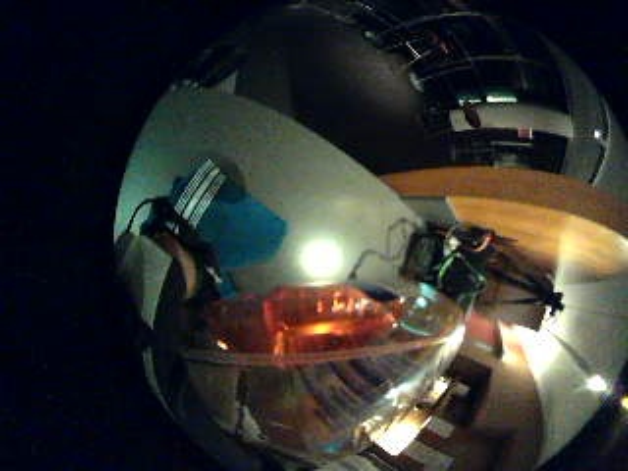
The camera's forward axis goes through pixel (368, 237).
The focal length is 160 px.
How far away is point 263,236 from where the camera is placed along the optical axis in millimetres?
322

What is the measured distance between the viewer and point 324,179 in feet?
1.346

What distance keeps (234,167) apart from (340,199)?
30.1 cm

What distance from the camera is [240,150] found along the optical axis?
252 millimetres

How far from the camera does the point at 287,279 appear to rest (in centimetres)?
39.6

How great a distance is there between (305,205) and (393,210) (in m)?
0.343

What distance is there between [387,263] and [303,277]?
0.346 m

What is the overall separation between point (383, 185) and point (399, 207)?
12.4 centimetres

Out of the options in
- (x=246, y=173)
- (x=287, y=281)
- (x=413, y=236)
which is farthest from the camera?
(x=413, y=236)

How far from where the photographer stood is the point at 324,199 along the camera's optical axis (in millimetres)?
424

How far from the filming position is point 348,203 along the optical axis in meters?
0.475

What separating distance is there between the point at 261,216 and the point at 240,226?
2.27 inches

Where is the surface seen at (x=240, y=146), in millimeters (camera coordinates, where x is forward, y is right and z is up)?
(249, -292, 209)

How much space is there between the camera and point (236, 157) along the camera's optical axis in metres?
0.252

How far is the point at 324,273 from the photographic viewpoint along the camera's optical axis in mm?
471

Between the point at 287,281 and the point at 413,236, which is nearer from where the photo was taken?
the point at 287,281

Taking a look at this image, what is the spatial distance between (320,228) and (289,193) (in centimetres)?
13.1

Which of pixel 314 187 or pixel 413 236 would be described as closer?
pixel 314 187

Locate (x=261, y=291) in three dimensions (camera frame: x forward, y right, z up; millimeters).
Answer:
(351, -281, -143)

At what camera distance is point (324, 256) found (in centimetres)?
46.0

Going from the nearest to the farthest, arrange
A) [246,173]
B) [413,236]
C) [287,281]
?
[246,173] < [287,281] < [413,236]

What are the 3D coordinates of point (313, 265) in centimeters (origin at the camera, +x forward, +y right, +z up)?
(44.0, -15.8, -8.2)
